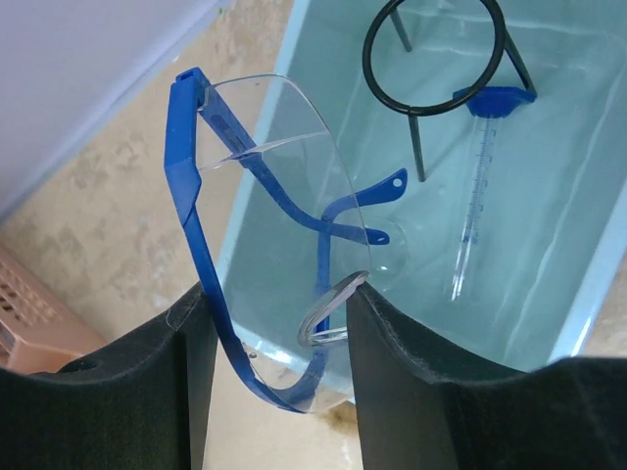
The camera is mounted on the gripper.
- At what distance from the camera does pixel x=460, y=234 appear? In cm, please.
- 36.8 cm.
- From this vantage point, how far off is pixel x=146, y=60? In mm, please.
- 504 mm.
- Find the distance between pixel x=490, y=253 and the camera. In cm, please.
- 35.9 cm.
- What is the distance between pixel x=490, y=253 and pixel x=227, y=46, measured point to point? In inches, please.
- 13.5 in.
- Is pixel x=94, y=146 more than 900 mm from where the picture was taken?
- No.
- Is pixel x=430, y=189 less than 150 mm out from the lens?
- No.
